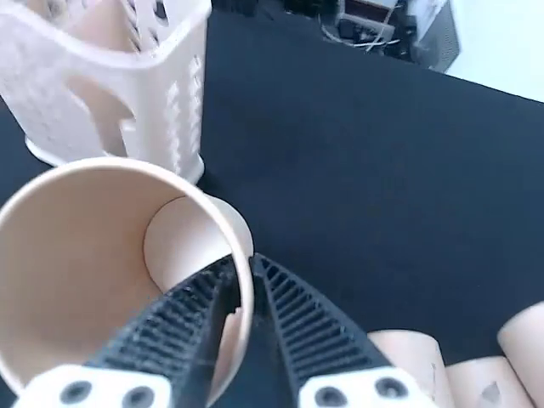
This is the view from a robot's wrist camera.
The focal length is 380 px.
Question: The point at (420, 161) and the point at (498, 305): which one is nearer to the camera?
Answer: point at (498, 305)

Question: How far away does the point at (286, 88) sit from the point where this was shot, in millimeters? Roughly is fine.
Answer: 399

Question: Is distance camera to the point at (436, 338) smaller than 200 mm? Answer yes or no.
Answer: no

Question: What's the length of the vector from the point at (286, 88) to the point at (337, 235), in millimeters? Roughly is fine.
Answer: 163

